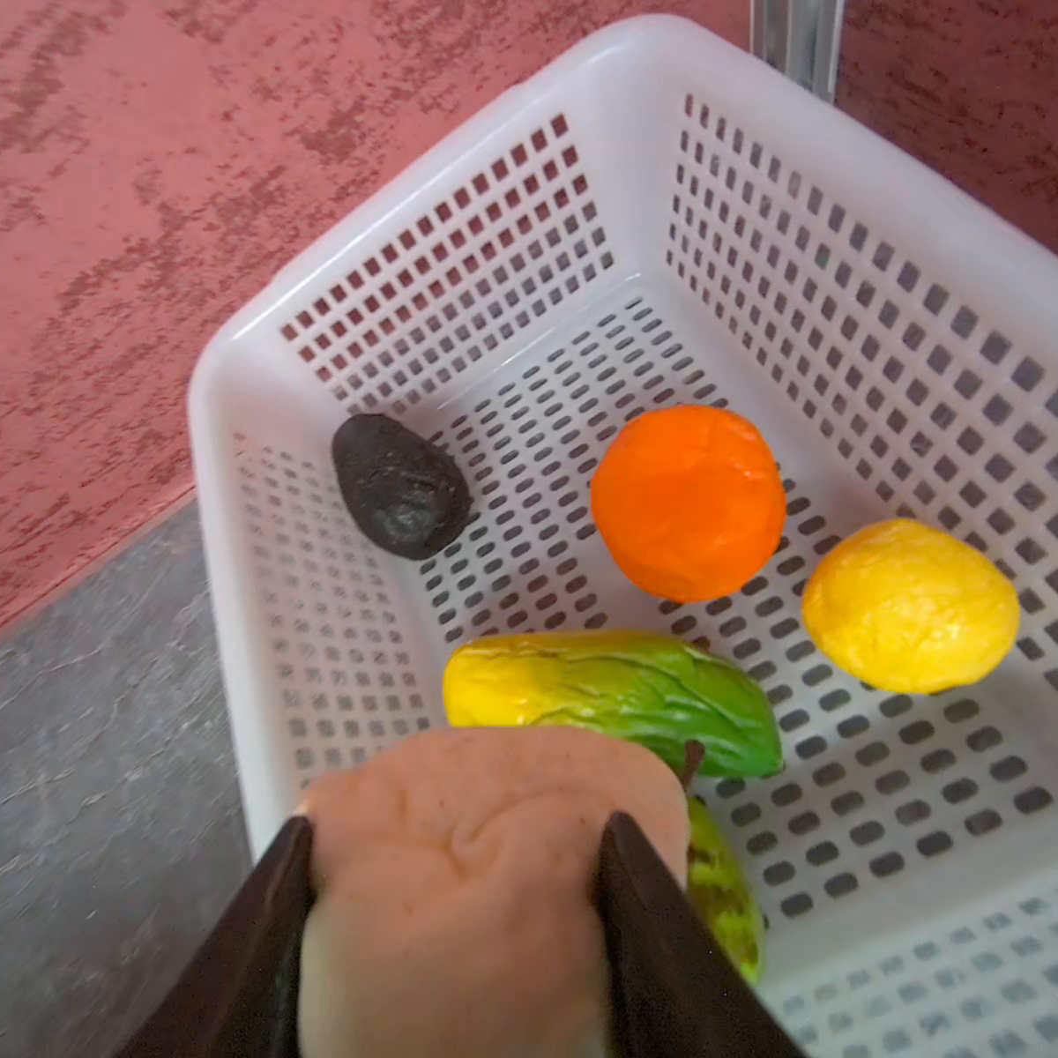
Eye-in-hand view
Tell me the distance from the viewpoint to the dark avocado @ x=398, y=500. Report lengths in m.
About 0.274 meters
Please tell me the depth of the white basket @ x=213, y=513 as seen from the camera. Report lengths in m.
About 0.249 meters
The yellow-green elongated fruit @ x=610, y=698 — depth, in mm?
About 208 millimeters
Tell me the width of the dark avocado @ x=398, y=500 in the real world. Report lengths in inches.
About 2.0 inches
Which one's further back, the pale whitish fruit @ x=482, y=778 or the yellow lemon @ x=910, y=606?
The yellow lemon
